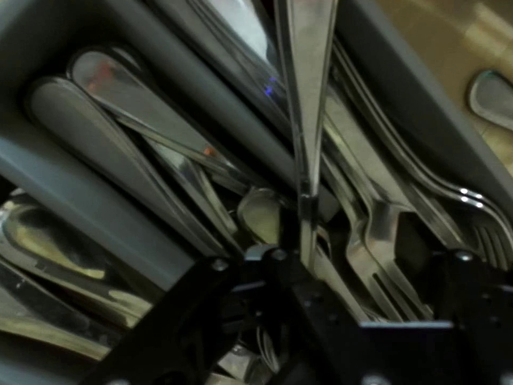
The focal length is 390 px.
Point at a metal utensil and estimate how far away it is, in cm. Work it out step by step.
Pixel: (60, 106)
Edge pixels: (35, 84), (219, 242)
Apparent span = sqrt((219 - 35)**2 + (242 - 84)**2) = 243 px
Physical span ~ 9.1 cm
Distance = focal length * physical span / apparent span = 390 * 9.1 / 243 = 14.6 cm
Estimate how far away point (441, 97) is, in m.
0.152
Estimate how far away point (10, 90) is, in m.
0.140
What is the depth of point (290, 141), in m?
0.158
